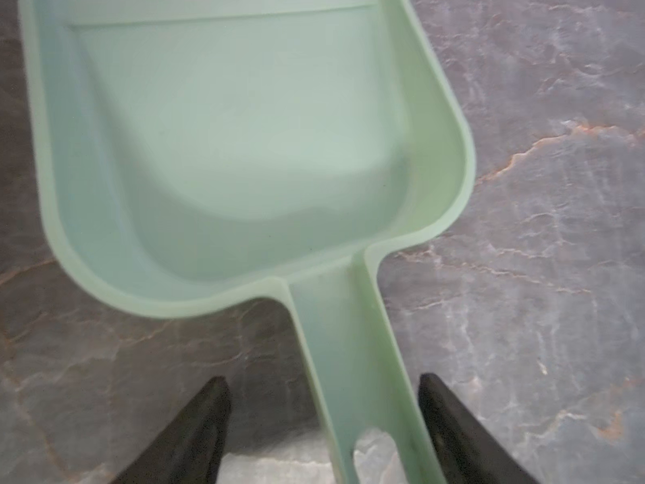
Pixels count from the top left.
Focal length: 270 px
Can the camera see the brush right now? no
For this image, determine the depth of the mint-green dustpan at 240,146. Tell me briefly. That's 11.3 centimeters.
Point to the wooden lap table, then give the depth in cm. I don't see any wooden lap table in this image.
